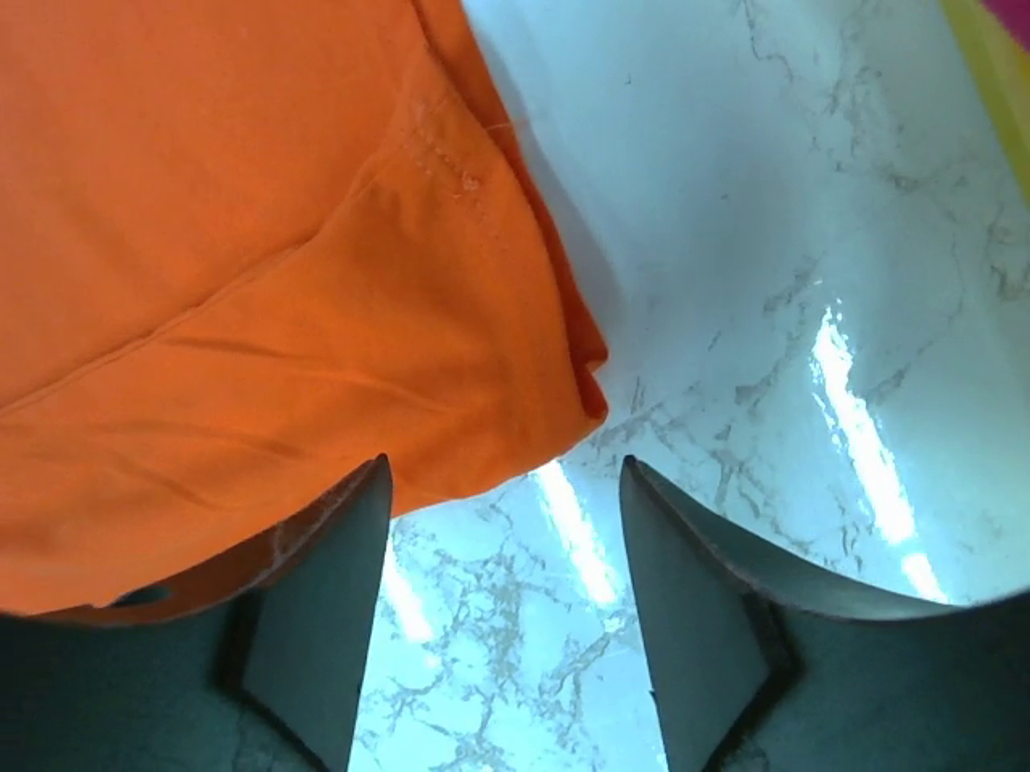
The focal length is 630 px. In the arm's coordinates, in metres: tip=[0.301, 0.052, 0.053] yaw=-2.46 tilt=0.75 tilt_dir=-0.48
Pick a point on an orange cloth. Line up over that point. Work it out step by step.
Orange cloth: at (284, 266)
Spot straight below the gripper: (549, 435)
Error right in the picture ≈ -0.091 m
Error up in the picture ≈ 0.050 m
Picture right, in the arm's axes = (cos(yaw), sin(yaw)) = (cos(-2.46), sin(-2.46)) = (-0.777, -0.630)
Picture up, in the arm's axes = (-sin(yaw), cos(yaw)) = (0.630, -0.777)
Move = error right * picture right + error up * picture up = -0.091 * (-0.777, -0.630) + 0.050 * (0.630, -0.777) = (0.102, 0.018) m
Target = tip + move = (0.301, 0.052) + (0.102, 0.018) = (0.403, 0.070) m
Distance to move = sqrt(0.102^2 + 0.018^2) = 0.104 m
Lined up before the move (within 0.02 m)? 0.104 >= 0.02, so no
